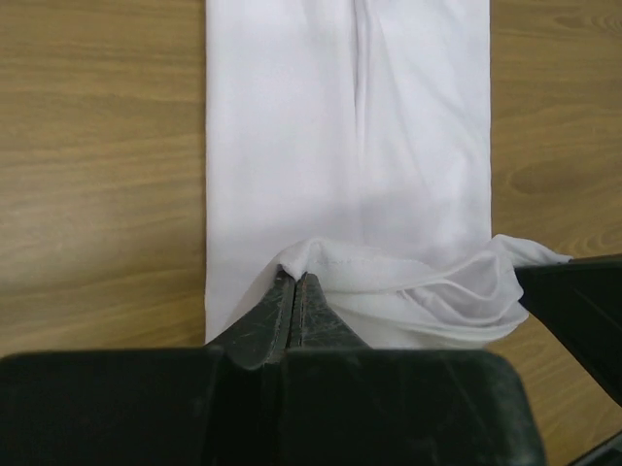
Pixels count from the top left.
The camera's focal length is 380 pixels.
[request] Is the surface at (254, 356) less than 1.4 inches out from the lens? Answer yes or no.
[reply] No.
[request] Is the surface at (254, 113) less than 6.7 inches out from the lens? Answer yes or no.
[reply] No.
[request] Is the surface at (545, 355) less than 18 inches out from the lens? Answer yes or no.
[reply] Yes.
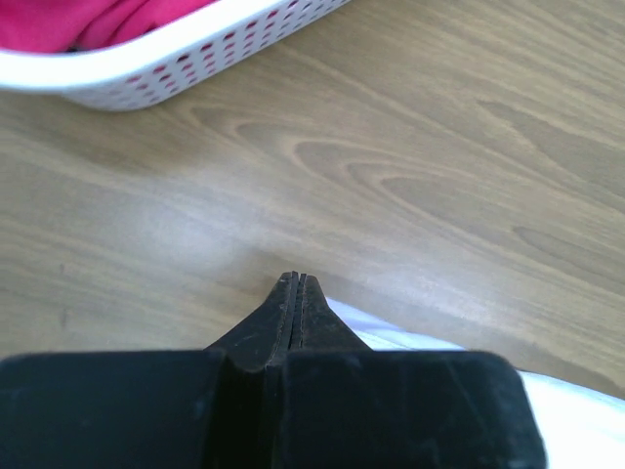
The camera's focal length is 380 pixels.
[request] Is the surface at (359, 357) less than 0.6 inches out from the lens? Answer yes or no.
[reply] No.
[request] Is the surface at (600, 342) less than 20 inches out from the lens? Answer yes or no.
[reply] Yes.
[request] Is the surface at (339, 313) less than 4 inches out from the lens? Answer yes or no.
[reply] No.
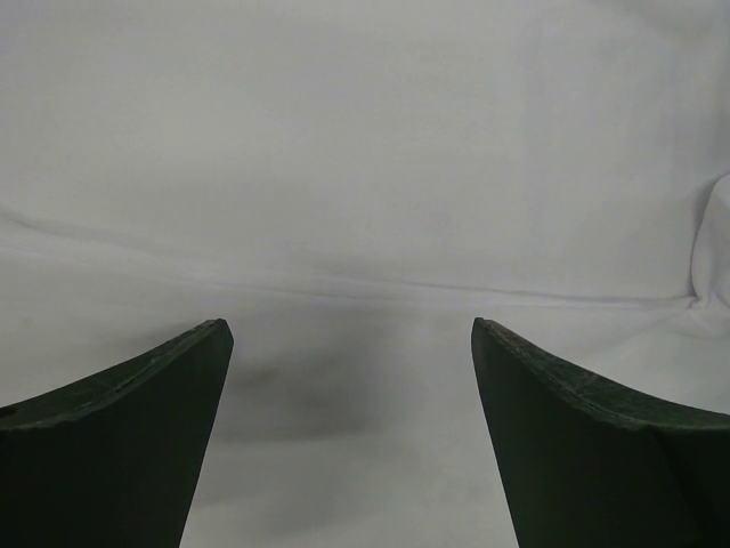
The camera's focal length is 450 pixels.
[request] Is the surface at (598, 222) less than 13 inches out from the lens? Answer yes or no.
[reply] Yes.
[request] Is the surface at (306, 180) less than 5.2 inches out from the lens? Answer yes or no.
[reply] No.
[request] Is the surface at (34, 198) less than 8.9 inches out from the lens? Answer yes or no.
[reply] Yes.
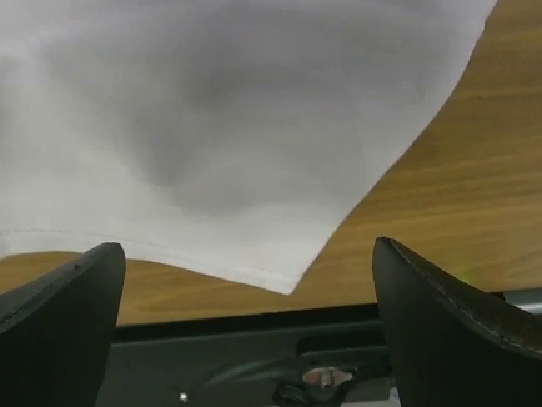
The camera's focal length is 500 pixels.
[request] Is the surface at (262, 28) less than 9 inches out from the lens? Answer yes or no.
[reply] Yes.
[request] Is the surface at (285, 121) less than 4 inches out from the lens? Answer yes or no.
[reply] No.
[request] Is the surface at (120, 212) less than 20 inches out from the lens? Answer yes or no.
[reply] Yes.
